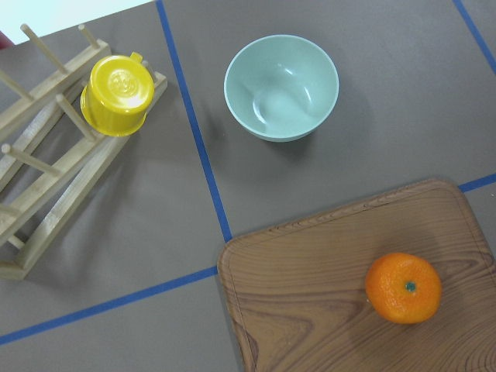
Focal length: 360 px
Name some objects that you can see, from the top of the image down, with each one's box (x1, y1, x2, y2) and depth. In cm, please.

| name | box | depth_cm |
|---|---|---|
| wooden dish rack | [0, 24, 167, 280] | 49.3 |
| light green bowl | [224, 35, 339, 142] | 48.1 |
| yellow cup | [81, 52, 154, 136] | 38.2 |
| brown wooden tray | [218, 180, 496, 372] | 40.4 |
| orange tangerine | [365, 253, 442, 324] | 35.2 |

